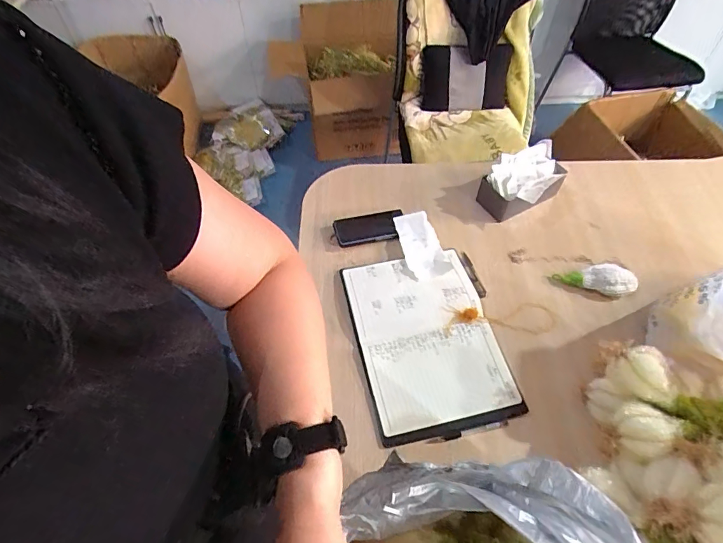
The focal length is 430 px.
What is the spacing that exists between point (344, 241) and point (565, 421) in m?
0.543

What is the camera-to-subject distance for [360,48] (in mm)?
1867

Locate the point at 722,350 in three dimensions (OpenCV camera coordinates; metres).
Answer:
(0.573, 0.125, 0.679)

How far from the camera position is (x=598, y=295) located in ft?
2.825

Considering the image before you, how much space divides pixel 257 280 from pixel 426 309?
1.597 feet

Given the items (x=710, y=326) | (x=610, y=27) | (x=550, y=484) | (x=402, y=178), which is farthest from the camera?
(x=610, y=27)

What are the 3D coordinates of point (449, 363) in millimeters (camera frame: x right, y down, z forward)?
(158, 165, 770)

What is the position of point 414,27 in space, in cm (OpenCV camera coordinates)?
(18.2, -83.8, 147.2)

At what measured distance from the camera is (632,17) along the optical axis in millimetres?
2028

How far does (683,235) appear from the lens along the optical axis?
3.141 ft

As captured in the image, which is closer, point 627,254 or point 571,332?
point 571,332

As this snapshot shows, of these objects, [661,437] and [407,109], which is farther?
[407,109]

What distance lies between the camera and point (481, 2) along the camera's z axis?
1.424 m

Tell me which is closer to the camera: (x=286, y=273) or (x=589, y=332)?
(x=286, y=273)

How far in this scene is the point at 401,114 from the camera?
5.367 ft

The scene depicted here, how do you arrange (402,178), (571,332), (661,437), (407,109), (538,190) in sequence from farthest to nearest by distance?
1. (407,109)
2. (402,178)
3. (538,190)
4. (571,332)
5. (661,437)

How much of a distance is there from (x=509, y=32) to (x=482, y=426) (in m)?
1.308

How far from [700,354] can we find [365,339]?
1.841 feet

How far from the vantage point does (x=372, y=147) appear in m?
1.991

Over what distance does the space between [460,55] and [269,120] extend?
995 millimetres

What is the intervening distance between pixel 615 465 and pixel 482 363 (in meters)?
0.243

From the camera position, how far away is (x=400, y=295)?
83.6 cm

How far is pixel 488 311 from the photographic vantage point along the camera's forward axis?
33.08 inches
